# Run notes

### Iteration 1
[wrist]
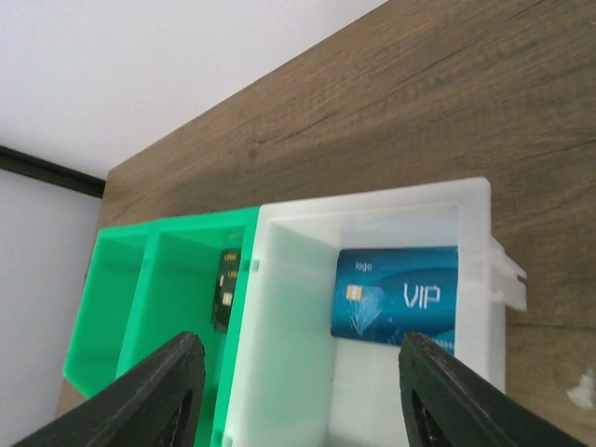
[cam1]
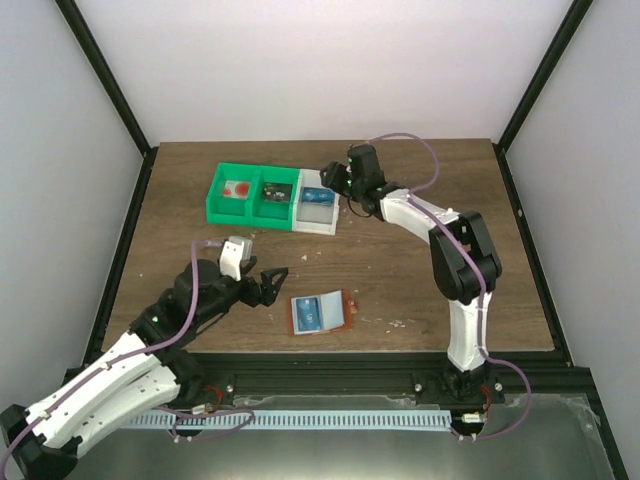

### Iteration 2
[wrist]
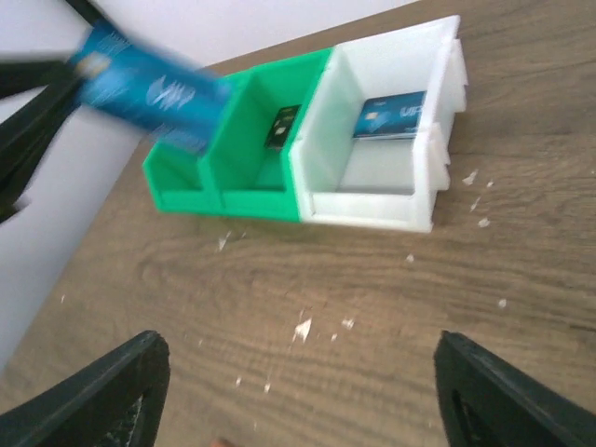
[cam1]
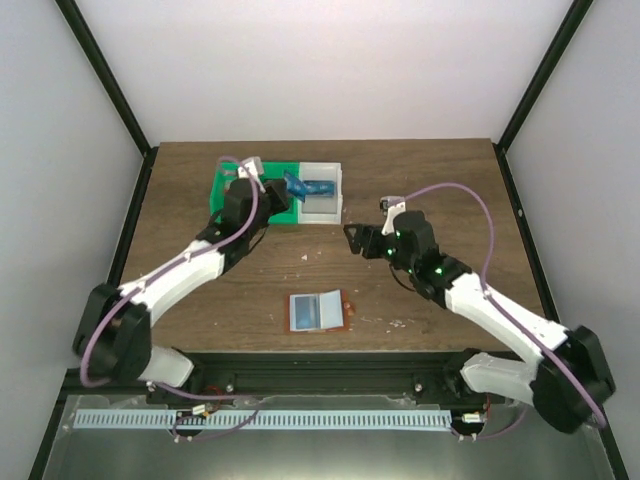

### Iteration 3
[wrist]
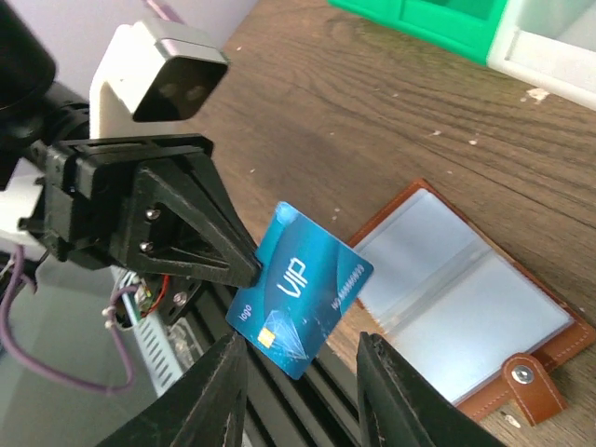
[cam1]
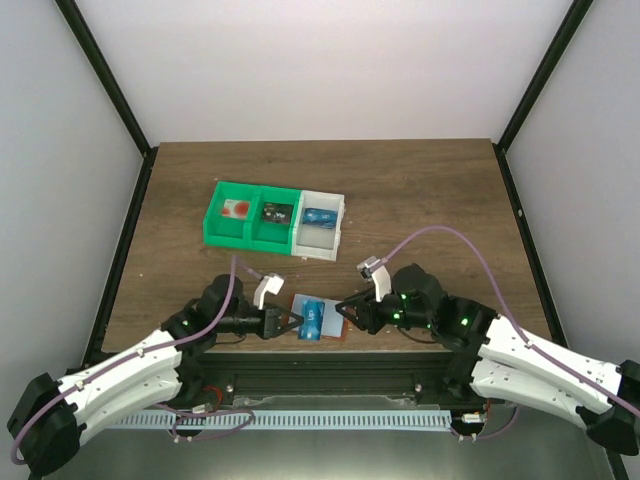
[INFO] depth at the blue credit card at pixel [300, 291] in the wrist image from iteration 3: 6.9 inches
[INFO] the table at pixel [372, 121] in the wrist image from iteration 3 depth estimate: 14.1 inches
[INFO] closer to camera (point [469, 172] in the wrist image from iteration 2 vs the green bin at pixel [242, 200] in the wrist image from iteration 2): Point [469, 172] in the wrist image from iteration 2
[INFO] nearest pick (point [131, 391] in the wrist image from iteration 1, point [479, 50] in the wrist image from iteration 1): Point [131, 391] in the wrist image from iteration 1
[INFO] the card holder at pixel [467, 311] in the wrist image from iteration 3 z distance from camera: 9.1 inches
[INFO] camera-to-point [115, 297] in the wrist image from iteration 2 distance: 19.3 inches
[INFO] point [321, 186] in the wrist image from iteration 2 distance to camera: 14.0 inches
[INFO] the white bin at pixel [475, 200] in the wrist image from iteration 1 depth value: 5.2 inches
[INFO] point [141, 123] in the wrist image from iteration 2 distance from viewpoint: 8.1 inches
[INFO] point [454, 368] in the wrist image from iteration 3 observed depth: 8.6 inches
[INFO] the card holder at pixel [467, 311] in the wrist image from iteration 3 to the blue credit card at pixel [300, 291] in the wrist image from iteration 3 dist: 4.9 inches
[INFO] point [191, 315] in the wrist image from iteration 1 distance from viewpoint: 11.6 inches
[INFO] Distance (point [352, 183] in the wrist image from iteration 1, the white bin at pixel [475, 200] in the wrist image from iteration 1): 5.7 inches
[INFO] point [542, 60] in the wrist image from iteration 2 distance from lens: 13.1 inches
